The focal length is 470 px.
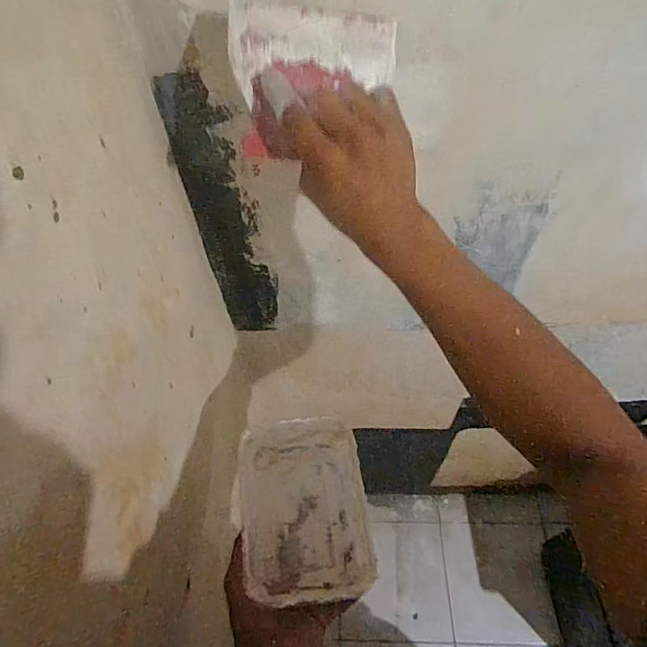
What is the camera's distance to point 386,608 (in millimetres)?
1240

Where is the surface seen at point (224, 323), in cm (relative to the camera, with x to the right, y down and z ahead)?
(-13.8, 0.0, 65.7)

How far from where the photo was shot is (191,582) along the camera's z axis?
0.497 m

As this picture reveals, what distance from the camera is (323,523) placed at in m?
0.478

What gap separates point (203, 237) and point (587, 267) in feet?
1.594

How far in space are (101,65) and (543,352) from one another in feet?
1.266

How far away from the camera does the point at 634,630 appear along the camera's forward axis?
11.98 inches

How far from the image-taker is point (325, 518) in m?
0.481

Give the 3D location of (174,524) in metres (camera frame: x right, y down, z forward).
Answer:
(-0.146, 0.196, 0.460)

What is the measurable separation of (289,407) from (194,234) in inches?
19.18

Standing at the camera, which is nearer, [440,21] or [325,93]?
[325,93]

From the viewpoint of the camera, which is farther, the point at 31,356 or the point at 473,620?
the point at 473,620

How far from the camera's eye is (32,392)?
255 mm

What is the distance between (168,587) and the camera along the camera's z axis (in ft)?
1.435

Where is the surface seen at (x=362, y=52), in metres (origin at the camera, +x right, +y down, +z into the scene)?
(0.030, -0.204, 0.356)

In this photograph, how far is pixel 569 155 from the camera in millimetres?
474

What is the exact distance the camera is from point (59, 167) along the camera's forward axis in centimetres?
28.1

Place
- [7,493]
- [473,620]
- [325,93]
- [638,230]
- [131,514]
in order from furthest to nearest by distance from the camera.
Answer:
[473,620] → [638,230] → [131,514] → [325,93] → [7,493]

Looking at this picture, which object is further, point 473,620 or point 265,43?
point 473,620

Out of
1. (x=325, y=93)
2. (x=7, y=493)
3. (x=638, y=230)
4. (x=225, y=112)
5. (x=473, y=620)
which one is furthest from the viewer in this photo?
(x=473, y=620)

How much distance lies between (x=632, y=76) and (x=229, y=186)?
0.386m

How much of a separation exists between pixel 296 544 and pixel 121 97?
425 millimetres
